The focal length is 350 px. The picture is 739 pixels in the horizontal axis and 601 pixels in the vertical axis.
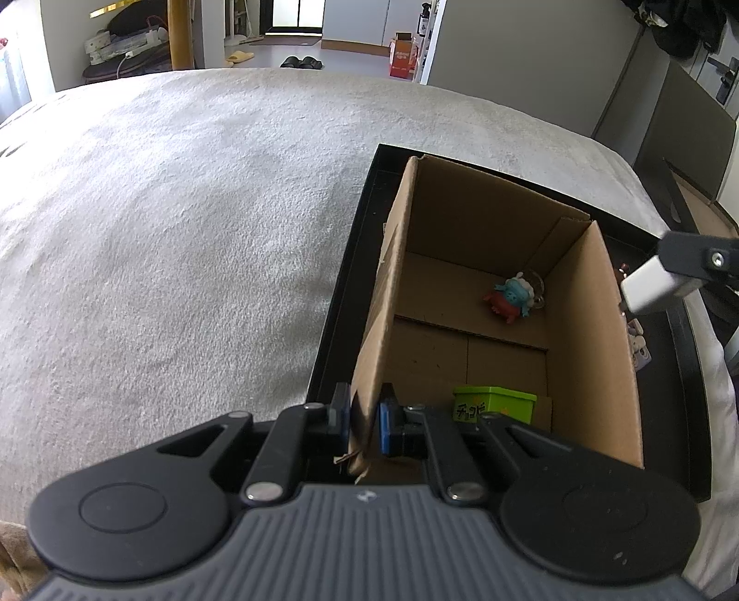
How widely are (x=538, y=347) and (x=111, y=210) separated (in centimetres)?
43.3

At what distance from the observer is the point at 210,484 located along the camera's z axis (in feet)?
0.184

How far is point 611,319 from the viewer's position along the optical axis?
0.169 m

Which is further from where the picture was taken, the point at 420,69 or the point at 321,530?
the point at 420,69

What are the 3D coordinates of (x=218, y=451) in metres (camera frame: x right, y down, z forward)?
(-0.033, 0.033, 0.067)

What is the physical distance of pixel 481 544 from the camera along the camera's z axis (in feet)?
0.144

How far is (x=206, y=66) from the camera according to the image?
124.4 centimetres

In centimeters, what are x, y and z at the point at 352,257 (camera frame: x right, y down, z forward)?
(-0.9, -3.8, 26.7)

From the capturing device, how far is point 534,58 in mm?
1054

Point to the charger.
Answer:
(646, 286)

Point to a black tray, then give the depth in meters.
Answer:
[355,259], 0.267 meters

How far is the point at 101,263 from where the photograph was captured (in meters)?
0.250

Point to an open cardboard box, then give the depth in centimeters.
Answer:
(596,333), 18.2 centimeters

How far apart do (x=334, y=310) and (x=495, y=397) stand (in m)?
0.115

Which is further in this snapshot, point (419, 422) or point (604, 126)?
point (604, 126)

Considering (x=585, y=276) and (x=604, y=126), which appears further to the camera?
(x=604, y=126)

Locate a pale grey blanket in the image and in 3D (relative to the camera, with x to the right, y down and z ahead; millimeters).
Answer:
[184, 231], at (-162, -68, 277)

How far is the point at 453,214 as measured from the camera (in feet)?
0.773

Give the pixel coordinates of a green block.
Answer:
(494, 402)

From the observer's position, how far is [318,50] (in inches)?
79.44

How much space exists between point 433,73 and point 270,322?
4.841ft

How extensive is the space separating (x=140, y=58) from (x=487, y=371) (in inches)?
59.23
